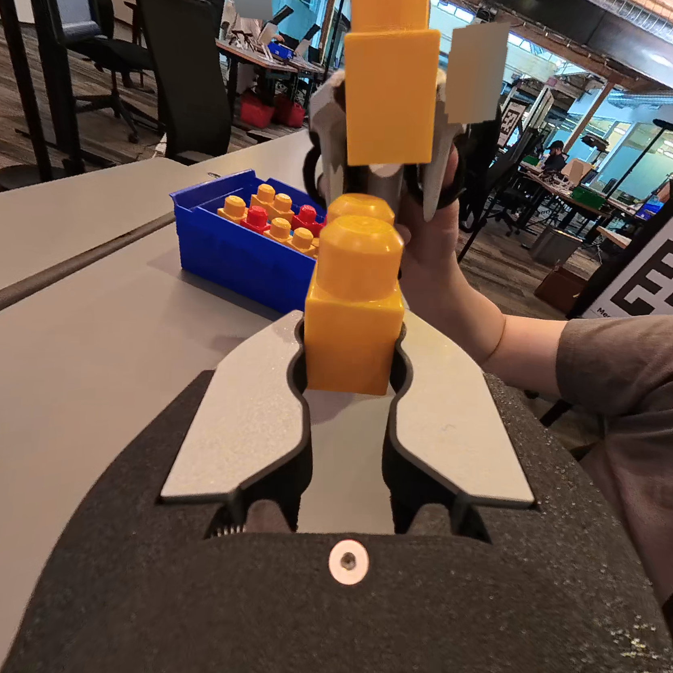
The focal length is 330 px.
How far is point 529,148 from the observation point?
1656mm

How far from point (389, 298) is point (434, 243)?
0.650 ft

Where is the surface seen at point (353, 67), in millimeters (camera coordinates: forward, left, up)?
(107, -6, 89)

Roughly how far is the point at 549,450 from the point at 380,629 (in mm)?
51

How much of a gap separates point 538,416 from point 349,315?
1939 mm

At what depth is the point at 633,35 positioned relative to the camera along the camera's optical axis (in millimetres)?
4119

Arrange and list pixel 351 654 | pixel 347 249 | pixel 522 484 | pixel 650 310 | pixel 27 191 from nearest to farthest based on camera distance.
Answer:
pixel 351 654 < pixel 522 484 < pixel 347 249 < pixel 27 191 < pixel 650 310

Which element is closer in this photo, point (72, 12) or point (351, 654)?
point (351, 654)

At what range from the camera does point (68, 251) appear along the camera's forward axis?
1.371ft

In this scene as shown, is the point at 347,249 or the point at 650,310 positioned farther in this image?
the point at 650,310

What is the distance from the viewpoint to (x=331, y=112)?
0.142 metres

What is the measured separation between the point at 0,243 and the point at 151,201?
0.231 meters

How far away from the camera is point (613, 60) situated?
4.690 meters

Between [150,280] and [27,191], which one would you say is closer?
[150,280]

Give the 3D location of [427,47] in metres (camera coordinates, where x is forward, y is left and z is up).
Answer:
(0.101, -0.029, 0.092)

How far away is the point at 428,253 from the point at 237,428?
0.258 metres

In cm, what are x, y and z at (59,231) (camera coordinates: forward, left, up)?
(44.0, 35.6, 13.7)

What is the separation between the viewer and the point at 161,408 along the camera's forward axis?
12.00 inches

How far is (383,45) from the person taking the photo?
0.334 feet

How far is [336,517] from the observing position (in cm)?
27.9

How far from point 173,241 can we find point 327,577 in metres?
0.548

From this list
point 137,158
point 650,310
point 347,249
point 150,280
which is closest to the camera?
point 347,249

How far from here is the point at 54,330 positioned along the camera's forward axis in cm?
33.1
